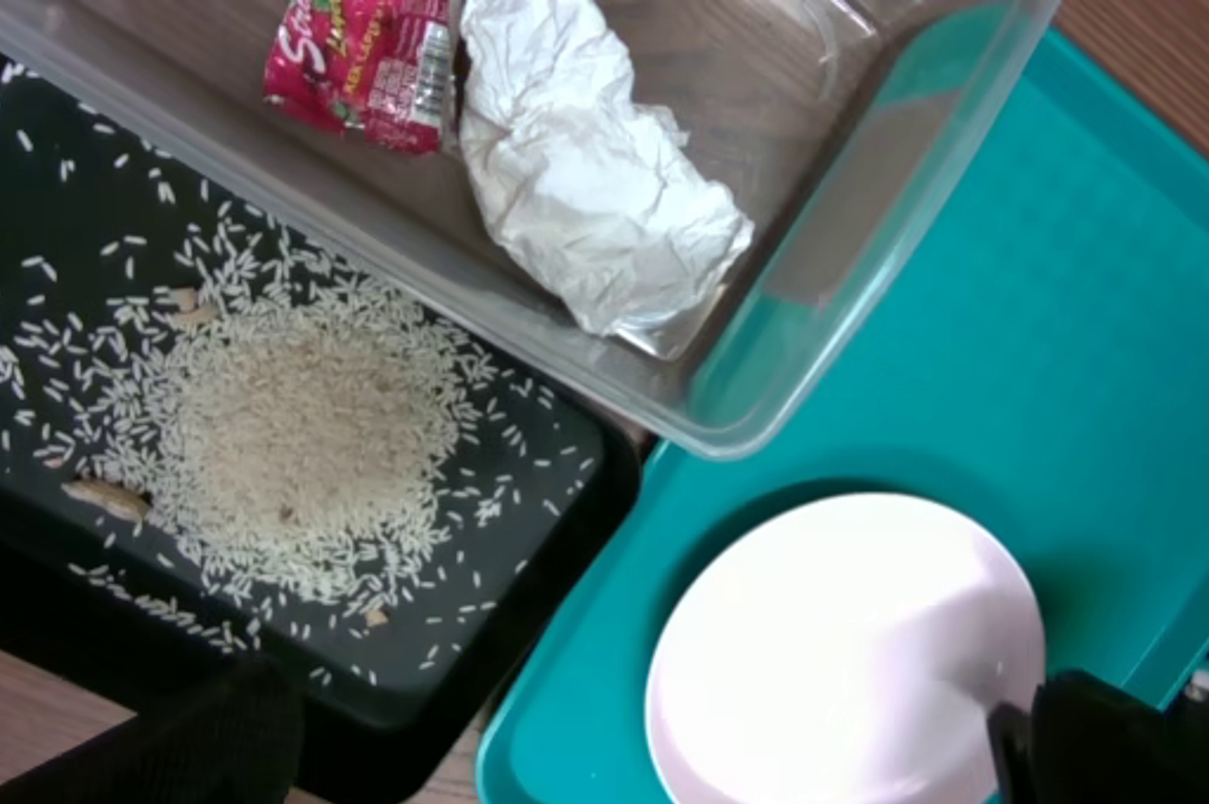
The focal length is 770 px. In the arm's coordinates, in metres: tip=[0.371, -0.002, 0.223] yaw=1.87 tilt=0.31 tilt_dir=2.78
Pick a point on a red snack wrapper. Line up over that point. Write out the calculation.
Red snack wrapper: at (360, 57)
Spot straight below the gripper: (561, 393)
Error right in the picture ≈ -0.067 m
Error up in the picture ≈ 0.119 m
Picture right, in the arm's axes = (cos(yaw), sin(yaw)) = (cos(1.87), sin(1.87)) = (-0.295, 0.956)
Picture up, in the arm's axes = (-sin(yaw), cos(yaw)) = (-0.956, -0.295)
Move = error right × picture right + error up × picture up = -0.067 × (-0.295, 0.956) + 0.119 × (-0.956, -0.295) = (-0.094, -0.099) m
Target = tip + move = (0.371, -0.002) + (-0.094, -0.099) = (0.277, -0.101) m
Length of the move = √((-0.094)² + (-0.099)²) = 0.137 m
Lined up to begin with (within 0.02 m)? 0.137 ≥ 0.02, so no
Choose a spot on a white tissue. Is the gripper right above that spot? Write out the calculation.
White tissue: at (628, 232)
Spot straight below the gripper: (561, 393)
Error right in the picture ≈ 0.020 m
Error up in the picture ≈ 0.062 m
Picture right, in the arm's axes = (cos(yaw), sin(yaw)) = (cos(1.87), sin(1.87)) = (-0.295, 0.956)
Picture up, in the arm's axes = (-sin(yaw), cos(yaw)) = (-0.956, -0.295)
Move = error right × picture right + error up × picture up = 0.020 × (-0.295, 0.956) + 0.062 × (-0.956, -0.295) = (-0.065, 0.001) m
Target = tip + move = (0.371, -0.002) + (-0.065, 0.001) = (0.306, -0.001) m
Length of the move = √((-0.065)² + 0.001²) = 0.065 m
Lined up (within 0.02 m)? 0.065 ≥ 0.02, so no
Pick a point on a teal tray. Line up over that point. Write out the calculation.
Teal tray: at (1106, 379)
Spot straight below the gripper: (561, 393)
Error right in the picture ≈ 0.252 m
Error up in the picture ≈ 0.001 m
Picture right, in the arm's axes = (cos(yaw), sin(yaw)) = (cos(1.87), sin(1.87)) = (-0.295, 0.956)
Picture up, in the arm's axes = (-sin(yaw), cos(yaw)) = (-0.956, -0.295)
Move = error right × picture right + error up × picture up = 0.252 × (-0.295, 0.956) + 0.001 × (-0.956, -0.295) = (-0.075, 0.241) m
Target = tip + move = (0.371, -0.002) + (-0.075, 0.241) = (0.296, 0.239) m
Length of the move = √((-0.075)² + 0.241²) = 0.252 m
Lined up to begin with (within 0.02 m)? 0.252 ≥ 0.02, so no
